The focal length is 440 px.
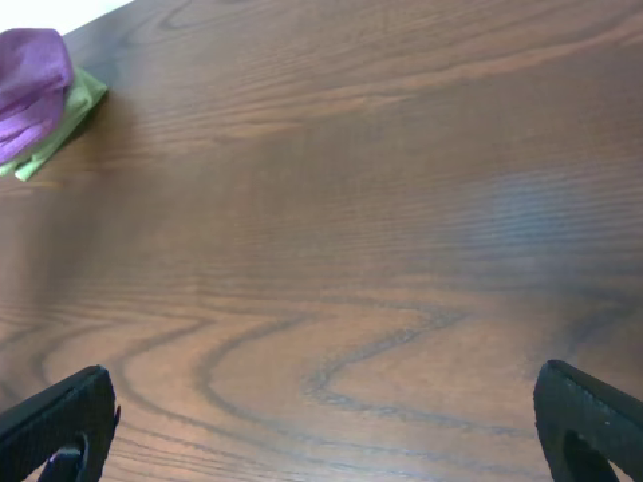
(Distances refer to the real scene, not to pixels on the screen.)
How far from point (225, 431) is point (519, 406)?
0.189 m

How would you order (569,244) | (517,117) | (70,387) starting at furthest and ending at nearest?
(517,117), (569,244), (70,387)

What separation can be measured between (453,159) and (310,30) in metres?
0.234

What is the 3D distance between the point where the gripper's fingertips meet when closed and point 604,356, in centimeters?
19.5

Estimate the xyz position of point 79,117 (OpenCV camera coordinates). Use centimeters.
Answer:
(-31.8, -16.3, 56.3)

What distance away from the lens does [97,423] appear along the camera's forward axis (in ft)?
0.297

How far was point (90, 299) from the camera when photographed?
418 mm

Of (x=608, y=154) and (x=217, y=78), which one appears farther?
(x=217, y=78)

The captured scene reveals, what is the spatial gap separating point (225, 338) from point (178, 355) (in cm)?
4.5

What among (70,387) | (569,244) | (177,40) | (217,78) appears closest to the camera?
(70,387)

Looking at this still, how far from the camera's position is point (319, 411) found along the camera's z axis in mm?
275

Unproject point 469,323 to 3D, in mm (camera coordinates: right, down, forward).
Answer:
(87, 49, 257)

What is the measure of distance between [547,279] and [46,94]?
583mm

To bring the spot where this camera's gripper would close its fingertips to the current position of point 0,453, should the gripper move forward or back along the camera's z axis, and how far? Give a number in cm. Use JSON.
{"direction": "back", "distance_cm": 2.9}

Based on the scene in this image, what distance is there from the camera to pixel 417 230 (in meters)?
0.297

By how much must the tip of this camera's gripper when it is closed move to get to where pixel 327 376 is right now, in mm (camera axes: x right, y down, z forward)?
(5, 54, 187)

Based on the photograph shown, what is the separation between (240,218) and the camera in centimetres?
37.4

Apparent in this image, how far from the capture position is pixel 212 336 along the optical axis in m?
0.336

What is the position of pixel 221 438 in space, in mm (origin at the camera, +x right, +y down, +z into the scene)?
(-69, 136, 298)

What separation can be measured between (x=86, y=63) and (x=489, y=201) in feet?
2.149

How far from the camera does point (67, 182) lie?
53.0 cm

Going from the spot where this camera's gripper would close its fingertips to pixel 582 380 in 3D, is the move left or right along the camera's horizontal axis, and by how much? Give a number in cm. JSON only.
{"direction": "right", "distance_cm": 5.0}

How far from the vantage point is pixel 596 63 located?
29.0cm

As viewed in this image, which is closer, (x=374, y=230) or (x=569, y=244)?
(x=569, y=244)

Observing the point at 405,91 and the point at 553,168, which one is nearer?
the point at 553,168

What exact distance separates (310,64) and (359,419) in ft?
1.055

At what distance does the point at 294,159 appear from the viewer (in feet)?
1.232
